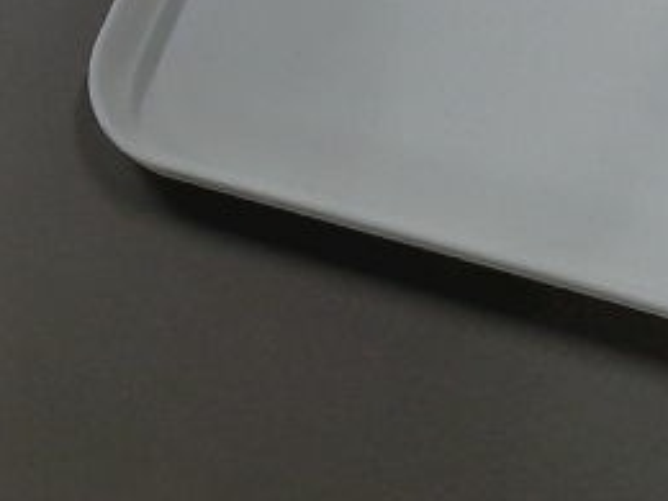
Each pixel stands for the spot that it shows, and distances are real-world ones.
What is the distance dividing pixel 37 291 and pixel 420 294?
108 millimetres

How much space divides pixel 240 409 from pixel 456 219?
0.078 m

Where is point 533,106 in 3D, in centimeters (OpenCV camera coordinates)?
(5.5, -4.0, 33.7)

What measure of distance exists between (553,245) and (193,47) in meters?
0.122

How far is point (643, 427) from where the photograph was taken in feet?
0.983

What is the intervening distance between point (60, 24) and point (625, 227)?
18.0 cm

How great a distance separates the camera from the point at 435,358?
31.3cm

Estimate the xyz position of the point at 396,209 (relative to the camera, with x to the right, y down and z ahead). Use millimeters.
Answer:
(17, -11, 329)

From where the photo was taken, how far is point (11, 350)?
0.329m

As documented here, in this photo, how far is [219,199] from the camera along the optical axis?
33.9cm

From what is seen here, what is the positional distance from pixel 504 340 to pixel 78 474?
119 millimetres

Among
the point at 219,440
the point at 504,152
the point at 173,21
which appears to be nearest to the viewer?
the point at 219,440

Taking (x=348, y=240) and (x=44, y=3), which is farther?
(x=44, y=3)

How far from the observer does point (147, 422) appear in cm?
31.6

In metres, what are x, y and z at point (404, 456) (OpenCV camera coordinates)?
(0.018, 0.053, 0.304)

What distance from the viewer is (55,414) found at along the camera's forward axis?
0.320m

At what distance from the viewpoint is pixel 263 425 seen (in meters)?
0.312

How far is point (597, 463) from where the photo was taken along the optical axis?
0.298 metres

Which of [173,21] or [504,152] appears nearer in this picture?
[504,152]

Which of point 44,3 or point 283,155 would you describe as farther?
point 44,3

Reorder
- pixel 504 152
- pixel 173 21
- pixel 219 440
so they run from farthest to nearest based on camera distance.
pixel 173 21, pixel 504 152, pixel 219 440

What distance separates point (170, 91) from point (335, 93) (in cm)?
4.9

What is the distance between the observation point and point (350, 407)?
12.24 inches
